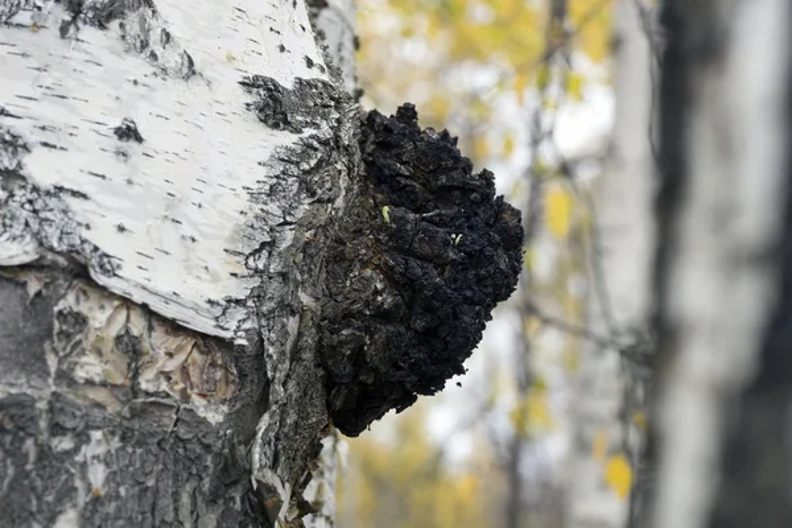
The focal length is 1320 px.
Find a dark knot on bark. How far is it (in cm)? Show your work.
Location: (412, 271)
Edge pixels: (359, 432), (444, 131)
Apparent size = √((444 - 359)² + (432 - 131)²) = 313 px
True size ≈ 20.0 cm
Distance = focal length · true size / apparent size = 1320 · 20.0 / 313 = 84.3 cm
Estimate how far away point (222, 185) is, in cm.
76.5
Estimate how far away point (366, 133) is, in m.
0.867
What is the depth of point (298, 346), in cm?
79.4
